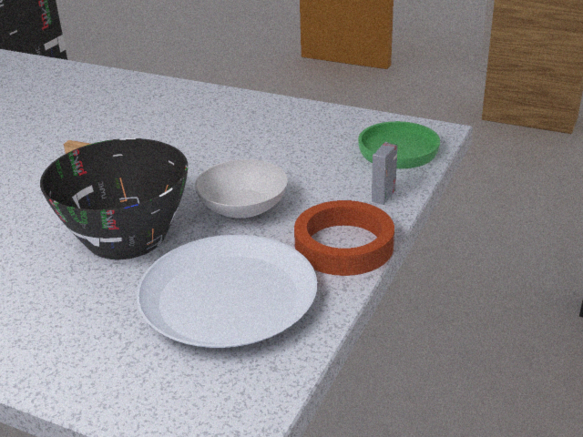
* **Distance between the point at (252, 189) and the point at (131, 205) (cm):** 14 cm
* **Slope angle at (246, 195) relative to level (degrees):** 0°
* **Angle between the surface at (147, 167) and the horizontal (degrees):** 69°
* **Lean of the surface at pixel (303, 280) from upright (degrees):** 54°
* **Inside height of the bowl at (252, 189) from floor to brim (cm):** 3 cm
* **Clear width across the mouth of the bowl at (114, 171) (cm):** 14 cm
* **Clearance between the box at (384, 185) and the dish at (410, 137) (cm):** 4 cm
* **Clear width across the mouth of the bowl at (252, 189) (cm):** 10 cm
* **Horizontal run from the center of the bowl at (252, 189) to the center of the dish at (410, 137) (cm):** 22 cm
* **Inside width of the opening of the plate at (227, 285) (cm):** 16 cm
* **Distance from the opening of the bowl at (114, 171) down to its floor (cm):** 8 cm
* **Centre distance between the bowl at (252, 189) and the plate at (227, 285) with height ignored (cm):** 16 cm
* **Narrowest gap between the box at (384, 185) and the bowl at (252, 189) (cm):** 9 cm
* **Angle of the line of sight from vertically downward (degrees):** 57°
